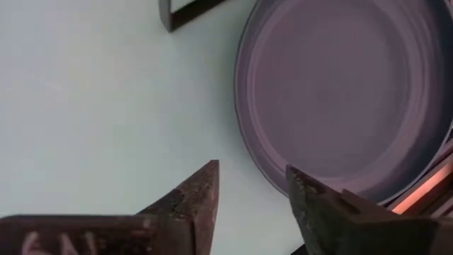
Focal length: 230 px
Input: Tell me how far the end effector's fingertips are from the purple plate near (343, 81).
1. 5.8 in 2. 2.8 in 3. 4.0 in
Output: 1
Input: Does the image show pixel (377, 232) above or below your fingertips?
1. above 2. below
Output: 2
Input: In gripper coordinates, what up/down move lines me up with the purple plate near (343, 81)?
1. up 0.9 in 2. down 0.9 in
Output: 1
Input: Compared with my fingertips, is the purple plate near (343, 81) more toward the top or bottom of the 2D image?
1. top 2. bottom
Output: 1
